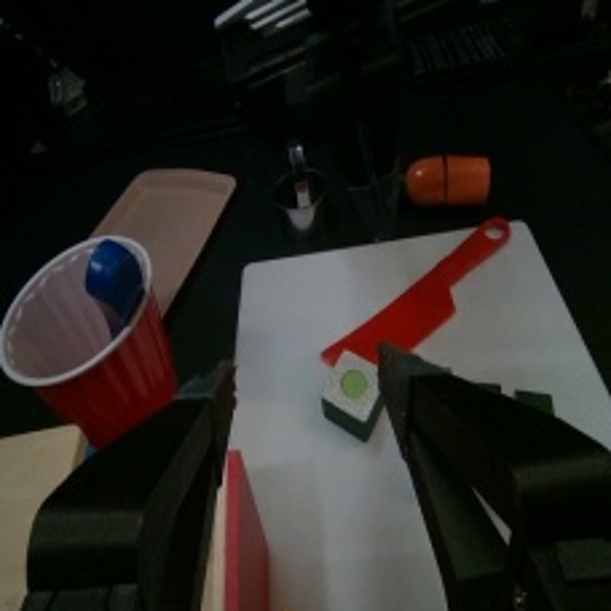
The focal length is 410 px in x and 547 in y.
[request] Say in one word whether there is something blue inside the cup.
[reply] Yes
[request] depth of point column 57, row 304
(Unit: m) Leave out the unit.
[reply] 0.284
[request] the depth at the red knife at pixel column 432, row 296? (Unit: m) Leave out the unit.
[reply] 0.350
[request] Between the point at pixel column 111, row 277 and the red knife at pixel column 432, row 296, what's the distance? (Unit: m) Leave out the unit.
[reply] 0.254
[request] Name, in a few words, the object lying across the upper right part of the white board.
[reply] A red toy knife
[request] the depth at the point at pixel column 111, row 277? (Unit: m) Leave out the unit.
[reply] 0.191
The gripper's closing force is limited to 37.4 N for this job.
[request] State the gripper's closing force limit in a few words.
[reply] 37.4 N
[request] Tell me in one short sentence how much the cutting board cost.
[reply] The photo can't show what the cutting board cost.
